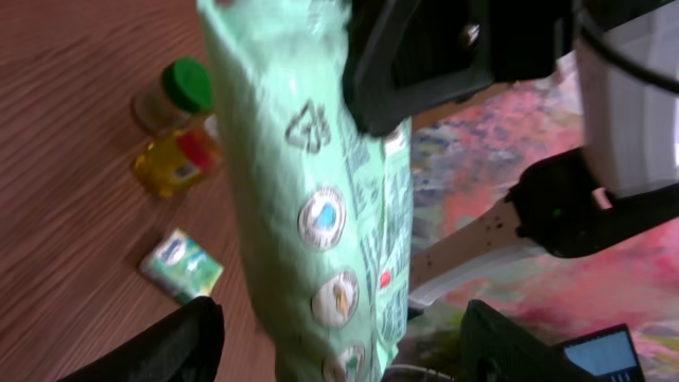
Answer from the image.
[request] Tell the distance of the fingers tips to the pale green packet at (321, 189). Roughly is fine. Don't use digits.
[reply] four centimetres
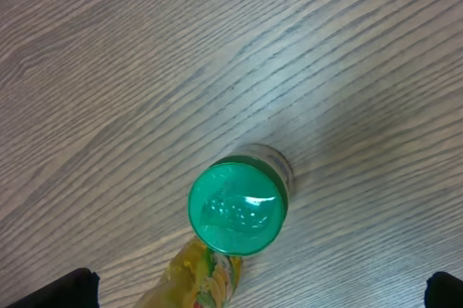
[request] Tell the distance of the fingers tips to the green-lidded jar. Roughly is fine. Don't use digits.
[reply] twelve centimetres
